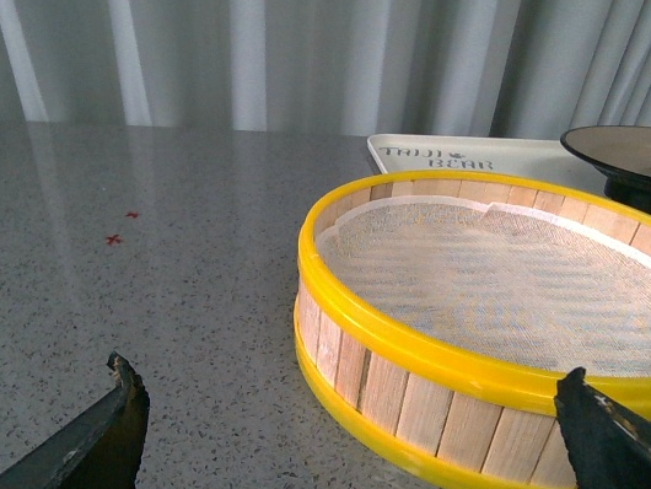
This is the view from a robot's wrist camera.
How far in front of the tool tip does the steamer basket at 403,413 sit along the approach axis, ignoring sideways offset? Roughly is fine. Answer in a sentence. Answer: The fingertips would draw even with the steamer basket at 403,413 after a forward move of 0.07 metres.
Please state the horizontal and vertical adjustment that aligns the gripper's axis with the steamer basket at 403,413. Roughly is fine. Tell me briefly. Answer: It's 0.03 metres to the right and 0.07 metres down.
